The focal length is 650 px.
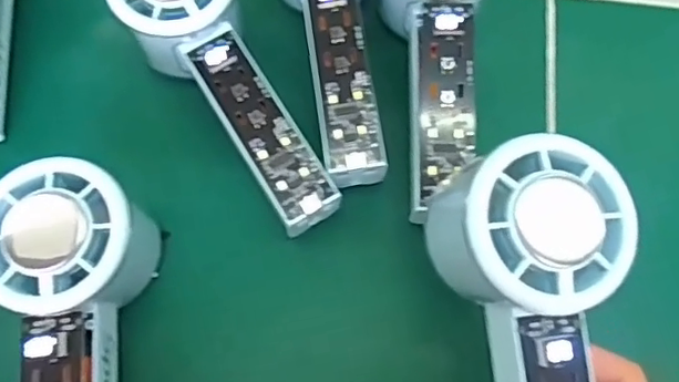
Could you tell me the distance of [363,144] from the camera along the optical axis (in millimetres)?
281

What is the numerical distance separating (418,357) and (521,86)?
16.6 centimetres

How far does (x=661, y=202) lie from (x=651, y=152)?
49mm

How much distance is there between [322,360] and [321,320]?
17mm

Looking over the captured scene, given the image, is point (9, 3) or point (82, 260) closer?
point (82, 260)

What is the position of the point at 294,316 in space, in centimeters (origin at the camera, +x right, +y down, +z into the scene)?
(-2.1, 5.6, 30.0)

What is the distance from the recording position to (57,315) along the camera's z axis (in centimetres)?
24.2

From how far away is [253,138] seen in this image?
0.28m

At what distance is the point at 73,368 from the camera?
24.1 cm

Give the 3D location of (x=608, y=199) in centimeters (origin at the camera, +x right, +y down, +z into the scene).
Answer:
(8.9, 0.3, 21.3)

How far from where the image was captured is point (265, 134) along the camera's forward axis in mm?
282

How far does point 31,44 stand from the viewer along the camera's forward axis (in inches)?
13.46

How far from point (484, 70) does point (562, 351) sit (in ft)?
0.64

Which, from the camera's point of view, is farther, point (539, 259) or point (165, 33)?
point (165, 33)

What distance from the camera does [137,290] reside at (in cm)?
28.4

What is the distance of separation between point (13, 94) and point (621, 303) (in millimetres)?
578

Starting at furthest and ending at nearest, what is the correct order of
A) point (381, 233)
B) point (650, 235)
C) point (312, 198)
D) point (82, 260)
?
1. point (650, 235)
2. point (381, 233)
3. point (312, 198)
4. point (82, 260)

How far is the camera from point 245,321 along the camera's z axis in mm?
296

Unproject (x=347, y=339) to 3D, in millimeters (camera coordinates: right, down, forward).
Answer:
(4, 66, 298)

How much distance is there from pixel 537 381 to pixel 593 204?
60 mm

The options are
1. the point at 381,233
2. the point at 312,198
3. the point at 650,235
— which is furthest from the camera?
the point at 650,235

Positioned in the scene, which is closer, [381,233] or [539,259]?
[539,259]

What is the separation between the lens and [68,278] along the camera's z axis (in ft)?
0.82
